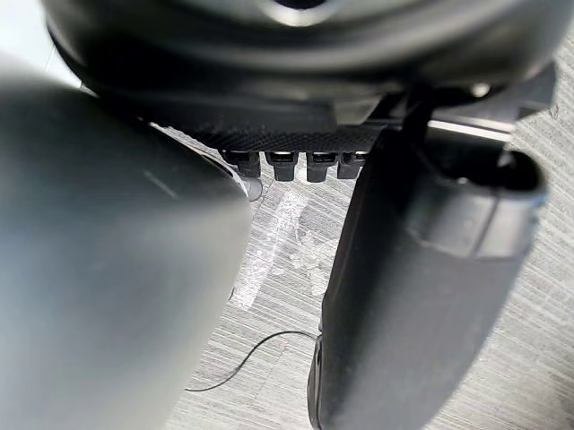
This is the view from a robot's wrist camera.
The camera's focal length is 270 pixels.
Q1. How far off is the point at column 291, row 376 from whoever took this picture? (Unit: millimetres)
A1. 736 millimetres.

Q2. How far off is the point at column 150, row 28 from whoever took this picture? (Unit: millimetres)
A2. 40 millimetres.

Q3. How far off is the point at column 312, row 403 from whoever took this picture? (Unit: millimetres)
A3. 75 millimetres.

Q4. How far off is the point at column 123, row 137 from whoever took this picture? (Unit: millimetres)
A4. 61 millimetres.

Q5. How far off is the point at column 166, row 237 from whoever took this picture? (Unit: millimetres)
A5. 52 millimetres.

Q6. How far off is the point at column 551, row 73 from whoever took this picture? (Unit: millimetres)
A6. 42 millimetres.

